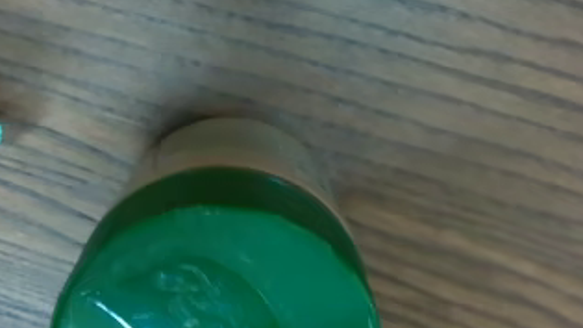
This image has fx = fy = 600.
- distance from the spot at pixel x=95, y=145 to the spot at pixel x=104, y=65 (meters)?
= 0.025
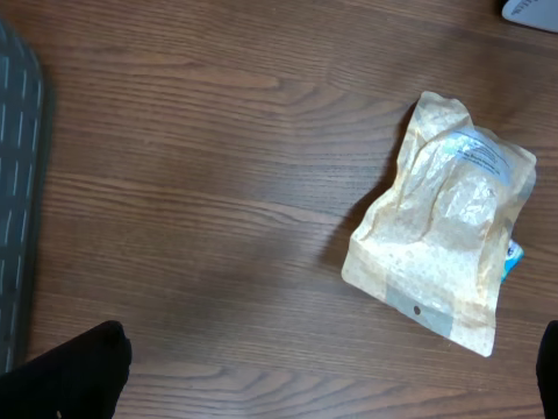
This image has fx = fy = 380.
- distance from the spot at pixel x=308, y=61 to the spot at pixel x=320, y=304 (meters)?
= 0.241
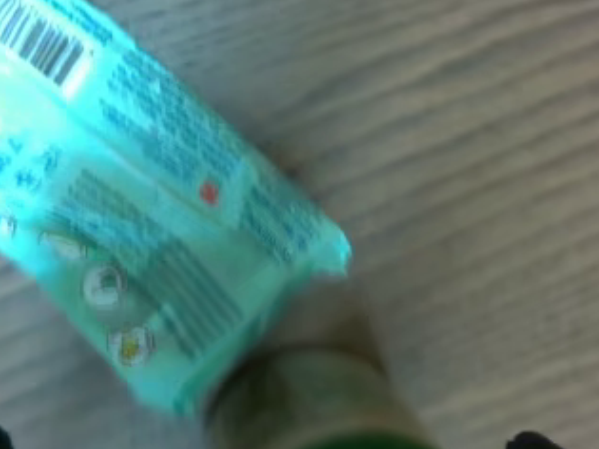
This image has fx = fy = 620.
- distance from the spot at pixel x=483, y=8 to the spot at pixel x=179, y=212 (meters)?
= 0.115
